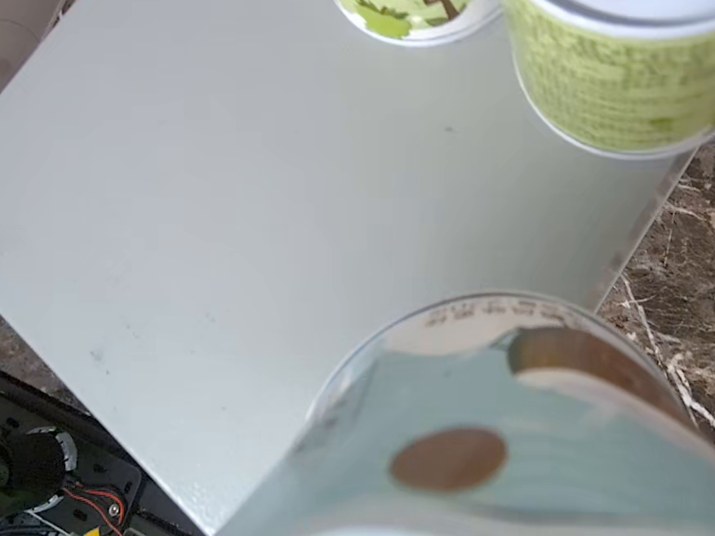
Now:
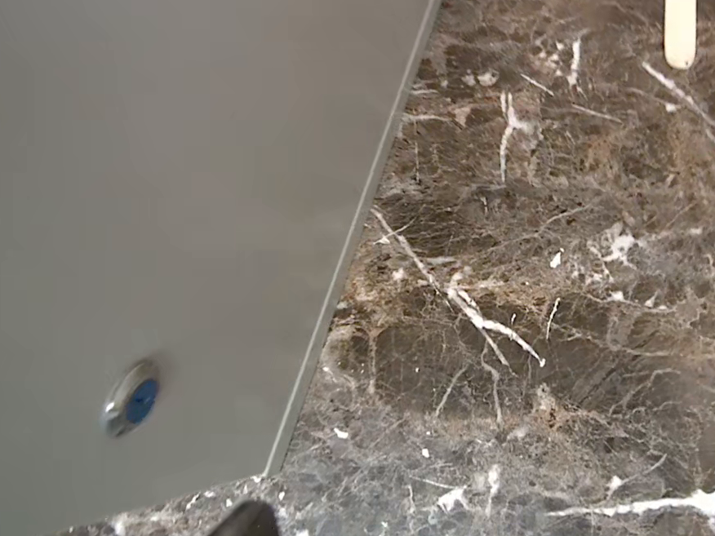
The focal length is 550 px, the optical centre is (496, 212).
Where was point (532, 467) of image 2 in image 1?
hidden
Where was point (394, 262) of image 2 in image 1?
[630, 325]
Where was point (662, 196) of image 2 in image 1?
out of view
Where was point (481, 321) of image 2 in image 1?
[689, 401]
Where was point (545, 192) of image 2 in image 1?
out of view
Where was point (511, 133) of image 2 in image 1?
out of view
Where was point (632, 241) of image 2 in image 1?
out of view
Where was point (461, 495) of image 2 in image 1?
hidden
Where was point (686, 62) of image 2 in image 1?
out of view
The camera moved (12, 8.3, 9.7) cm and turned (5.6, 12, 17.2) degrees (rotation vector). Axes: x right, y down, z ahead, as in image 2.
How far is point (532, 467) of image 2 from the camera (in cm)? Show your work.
Match in image 1: hidden, so can't triangulate
Estimated depth ≈ 35.5 cm
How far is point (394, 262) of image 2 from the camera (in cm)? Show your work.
Match in image 1: (630, 325)
Lens distortion: small
Corrected for the turn = (630, 325) rotated by (-5.6, -12, -17.2) degrees = (550, 349)
Shift in x = 550 - 394 = 156 px
Pixels from centre = 550 - 496 = 54 px
Depth = (focal length * move right - pixels from centre * move ahead) / shift = (550 * 12 - 54 * 9.7) / 156 = (6600 - 523.8) / 156 = 6076.2 / 156 = 38.9 cm
